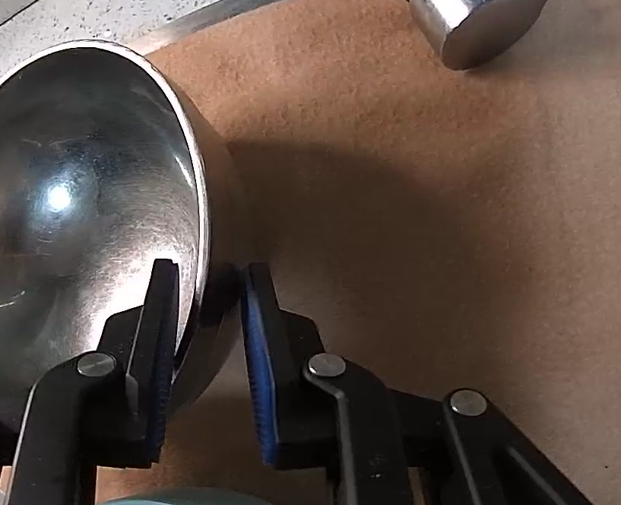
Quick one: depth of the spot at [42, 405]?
Its depth is about 6.4 centimetres.

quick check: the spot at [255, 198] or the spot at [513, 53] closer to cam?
The nearer one is the spot at [513, 53].

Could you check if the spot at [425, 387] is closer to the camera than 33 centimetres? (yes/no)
yes

